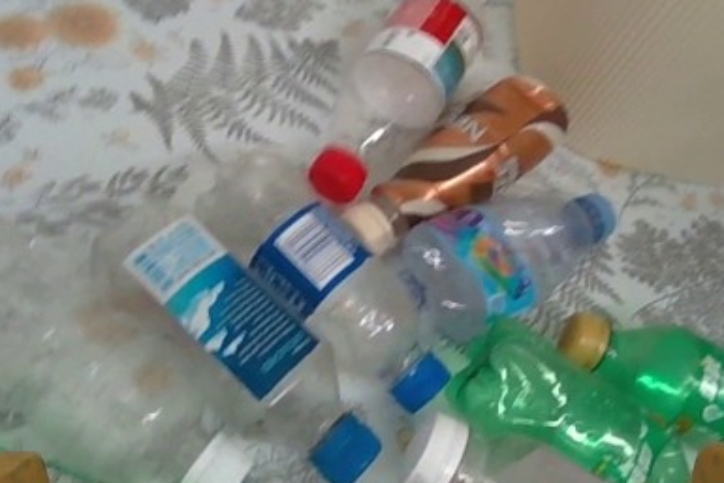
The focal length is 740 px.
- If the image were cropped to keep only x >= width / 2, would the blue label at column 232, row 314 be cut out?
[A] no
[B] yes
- B
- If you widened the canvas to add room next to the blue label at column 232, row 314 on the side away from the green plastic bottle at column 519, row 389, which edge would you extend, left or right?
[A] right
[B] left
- B
